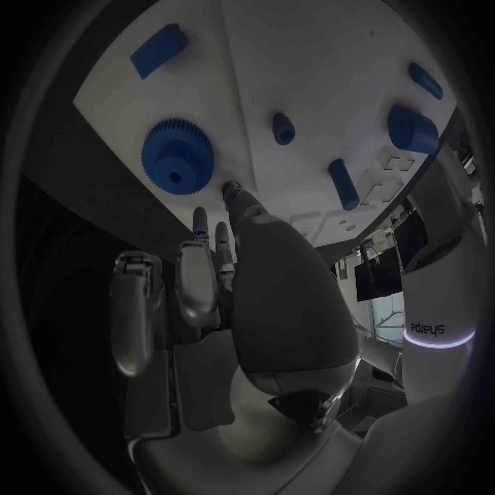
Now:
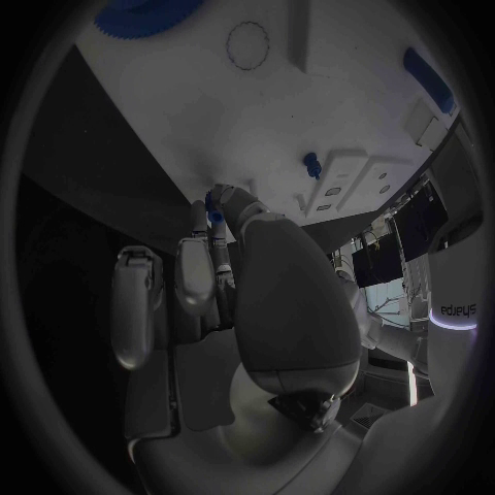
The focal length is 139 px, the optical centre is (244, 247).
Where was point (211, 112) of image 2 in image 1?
[216, 212]
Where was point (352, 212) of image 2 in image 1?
[328, 243]
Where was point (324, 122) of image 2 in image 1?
[281, 206]
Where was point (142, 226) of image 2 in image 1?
[171, 253]
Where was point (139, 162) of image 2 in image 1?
[175, 226]
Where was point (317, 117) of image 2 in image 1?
[275, 205]
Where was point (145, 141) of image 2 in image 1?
[181, 220]
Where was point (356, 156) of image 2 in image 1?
[311, 217]
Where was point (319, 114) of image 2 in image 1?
[276, 205]
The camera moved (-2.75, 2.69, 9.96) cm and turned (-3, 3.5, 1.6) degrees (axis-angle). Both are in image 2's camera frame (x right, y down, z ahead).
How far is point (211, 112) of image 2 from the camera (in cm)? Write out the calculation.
Match in image 1: (216, 212)
Lens distortion: too large to triangulate
Depth: about 7.5 cm
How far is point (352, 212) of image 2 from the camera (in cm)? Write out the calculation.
Match in image 1: (328, 243)
Lens distortion: too large to triangulate
Depth: about 24.2 cm
